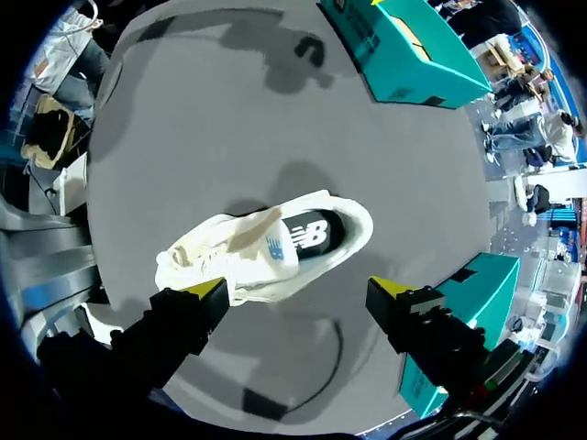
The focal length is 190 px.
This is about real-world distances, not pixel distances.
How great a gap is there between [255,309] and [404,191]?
321 mm

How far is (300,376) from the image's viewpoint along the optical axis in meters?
0.28

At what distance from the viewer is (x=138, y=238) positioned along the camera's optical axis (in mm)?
242

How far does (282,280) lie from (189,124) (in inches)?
10.83

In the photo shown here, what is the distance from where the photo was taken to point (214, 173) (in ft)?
0.87

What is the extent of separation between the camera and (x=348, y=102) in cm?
29.6

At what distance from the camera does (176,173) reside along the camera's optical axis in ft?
0.84

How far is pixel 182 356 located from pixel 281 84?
35.7cm

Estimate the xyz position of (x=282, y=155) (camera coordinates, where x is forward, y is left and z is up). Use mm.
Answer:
(279, 22, 83)

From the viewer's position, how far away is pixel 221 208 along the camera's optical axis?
266mm

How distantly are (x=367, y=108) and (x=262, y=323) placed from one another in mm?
408

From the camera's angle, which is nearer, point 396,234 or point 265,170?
point 265,170

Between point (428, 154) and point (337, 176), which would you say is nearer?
point (337, 176)

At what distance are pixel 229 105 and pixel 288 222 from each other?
21.1cm

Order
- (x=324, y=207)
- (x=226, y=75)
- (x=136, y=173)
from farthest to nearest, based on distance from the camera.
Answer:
(x=226, y=75)
(x=136, y=173)
(x=324, y=207)

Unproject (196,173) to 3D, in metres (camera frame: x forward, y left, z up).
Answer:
(0.261, 0.151, 0.056)

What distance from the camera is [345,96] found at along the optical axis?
0.29m

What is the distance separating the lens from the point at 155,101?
9.69 inches

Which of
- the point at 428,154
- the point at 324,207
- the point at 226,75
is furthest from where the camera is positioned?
the point at 428,154

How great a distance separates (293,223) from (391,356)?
1.264 ft

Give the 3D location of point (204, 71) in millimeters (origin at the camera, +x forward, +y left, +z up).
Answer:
(260, 173, 257)

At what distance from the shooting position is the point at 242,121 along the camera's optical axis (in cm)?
27.1
